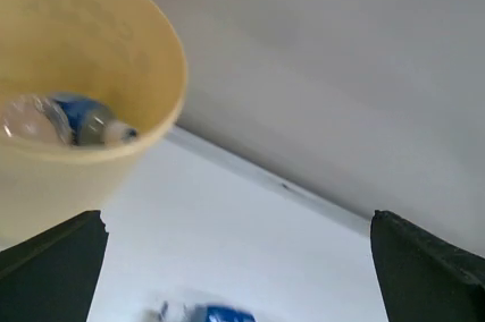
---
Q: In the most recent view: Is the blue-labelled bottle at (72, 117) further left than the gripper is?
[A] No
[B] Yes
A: B
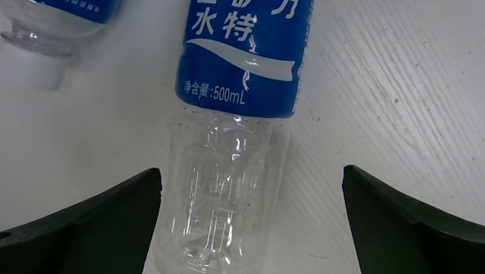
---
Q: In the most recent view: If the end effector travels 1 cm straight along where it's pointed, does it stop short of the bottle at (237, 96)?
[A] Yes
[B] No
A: A
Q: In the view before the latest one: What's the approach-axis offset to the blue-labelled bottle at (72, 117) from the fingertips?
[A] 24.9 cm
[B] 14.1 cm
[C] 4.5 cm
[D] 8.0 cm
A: A
